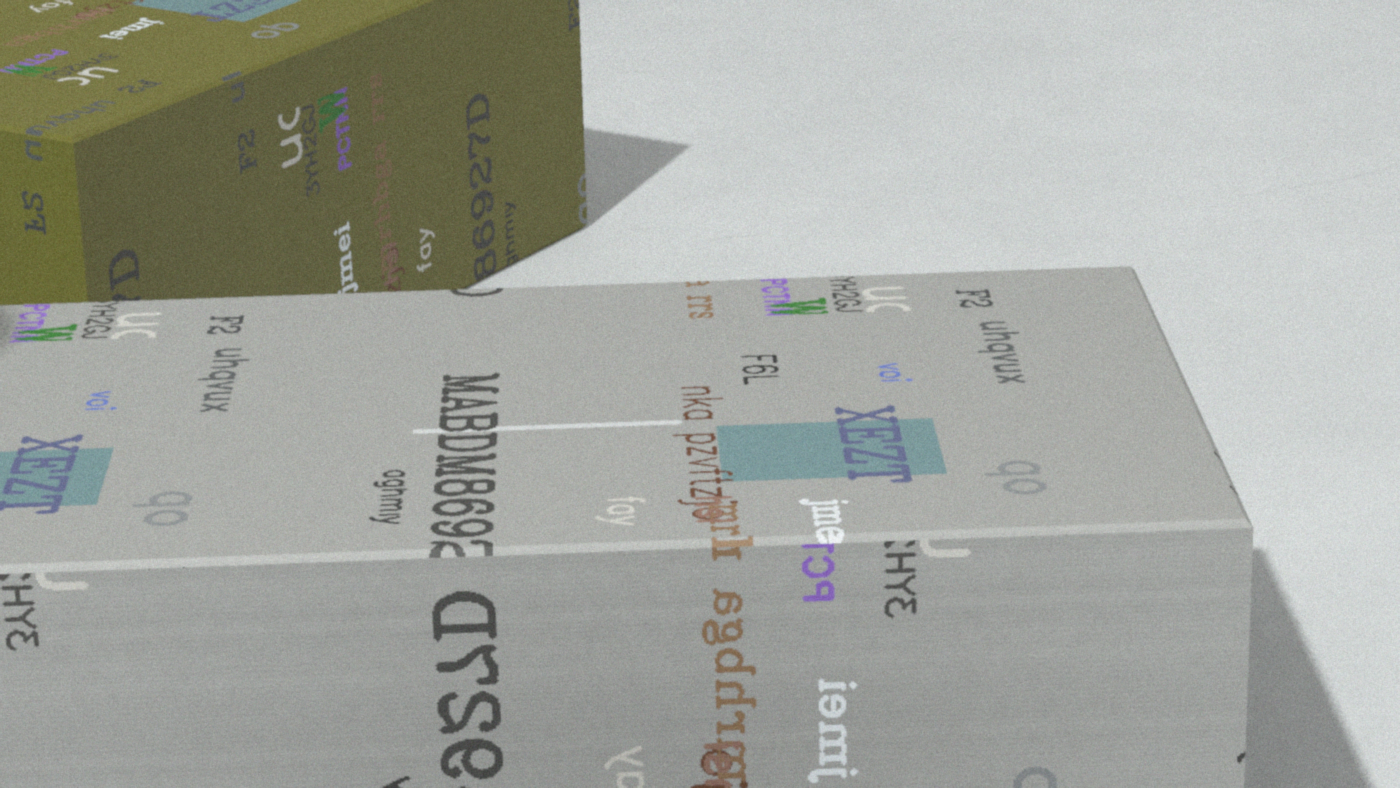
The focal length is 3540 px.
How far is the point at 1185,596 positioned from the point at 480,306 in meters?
0.12

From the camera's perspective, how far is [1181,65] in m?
0.80

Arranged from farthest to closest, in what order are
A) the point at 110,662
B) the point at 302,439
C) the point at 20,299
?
the point at 20,299
the point at 302,439
the point at 110,662

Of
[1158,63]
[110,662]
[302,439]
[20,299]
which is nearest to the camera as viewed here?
[110,662]

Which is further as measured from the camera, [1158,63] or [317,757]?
[1158,63]

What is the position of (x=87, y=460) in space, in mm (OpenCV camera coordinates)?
(-74, 8, 426)

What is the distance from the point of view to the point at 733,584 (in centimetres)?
40.1

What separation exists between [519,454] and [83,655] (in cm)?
5.8

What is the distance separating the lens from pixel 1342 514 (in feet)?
1.84

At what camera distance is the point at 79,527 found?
1.335 feet

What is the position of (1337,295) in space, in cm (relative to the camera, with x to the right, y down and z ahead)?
(11.8, -1.8, 65.7)

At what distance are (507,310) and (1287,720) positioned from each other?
0.407 feet

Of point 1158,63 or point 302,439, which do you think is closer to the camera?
point 302,439

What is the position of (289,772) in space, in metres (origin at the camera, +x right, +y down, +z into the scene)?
(-0.047, 0.044, 0.407)

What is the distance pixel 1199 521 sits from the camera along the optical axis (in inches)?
15.79

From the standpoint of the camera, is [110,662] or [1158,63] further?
[1158,63]

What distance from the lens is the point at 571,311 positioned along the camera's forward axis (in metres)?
0.47

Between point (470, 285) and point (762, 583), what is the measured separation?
0.918 feet

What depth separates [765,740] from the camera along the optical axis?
0.41 meters

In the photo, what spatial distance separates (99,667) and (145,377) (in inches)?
2.35

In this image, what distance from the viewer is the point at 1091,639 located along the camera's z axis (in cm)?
40.5

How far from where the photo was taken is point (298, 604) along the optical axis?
40.0 cm
